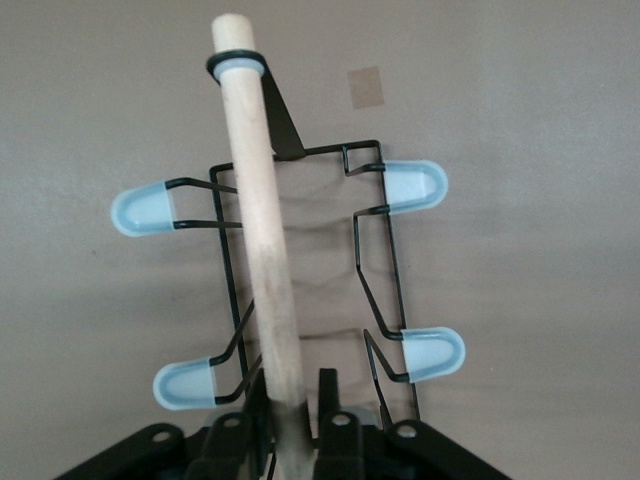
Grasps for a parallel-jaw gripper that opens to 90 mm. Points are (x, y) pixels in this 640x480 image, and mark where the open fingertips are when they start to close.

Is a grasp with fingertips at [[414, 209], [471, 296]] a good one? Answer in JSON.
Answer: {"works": false, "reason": "finger_hits_object"}

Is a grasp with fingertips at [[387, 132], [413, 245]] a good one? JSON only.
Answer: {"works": true}

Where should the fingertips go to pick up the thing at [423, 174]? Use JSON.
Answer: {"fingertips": [[374, 142], [427, 232]]}

